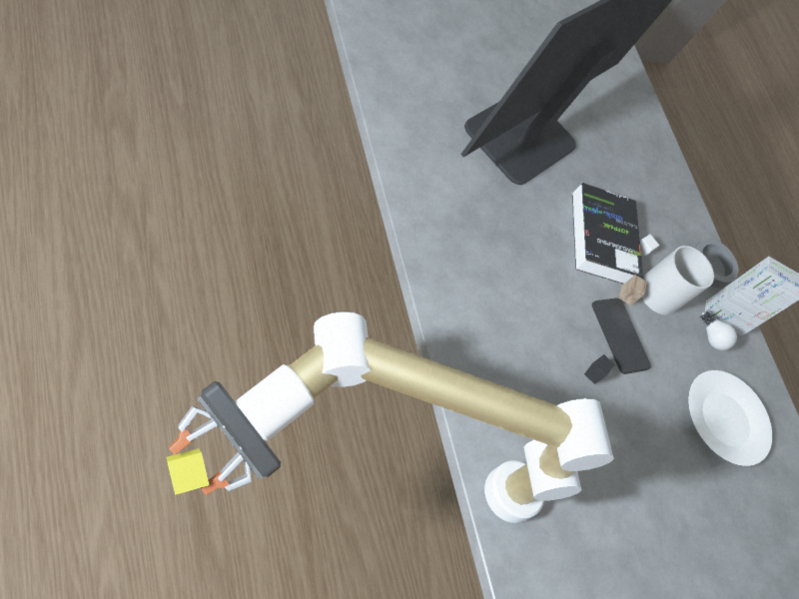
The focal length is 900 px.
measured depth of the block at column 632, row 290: 1.68 meters
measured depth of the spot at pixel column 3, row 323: 1.95 meters
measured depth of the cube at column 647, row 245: 1.78 meters
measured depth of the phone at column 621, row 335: 1.66 meters
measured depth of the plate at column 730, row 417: 1.68 meters
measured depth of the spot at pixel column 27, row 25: 2.34 meters
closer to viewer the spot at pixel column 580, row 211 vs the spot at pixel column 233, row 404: the spot at pixel column 233, row 404
